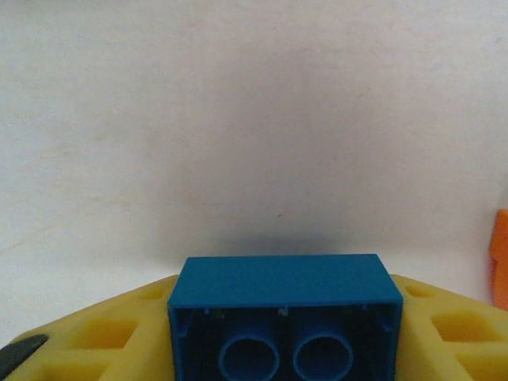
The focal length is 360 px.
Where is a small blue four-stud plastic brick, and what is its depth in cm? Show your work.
Location: (282, 317)
Edge pixels: (170, 317), (400, 317)
Size in the image = 400 − 170 = 230 px
True size ≈ 4.7 cm
Depth = focal length × true size ÷ size in the image = 360 × 4.7 ÷ 230 = 7.4 cm
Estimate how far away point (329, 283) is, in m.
0.08
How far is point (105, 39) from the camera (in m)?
0.10
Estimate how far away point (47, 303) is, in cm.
11.2
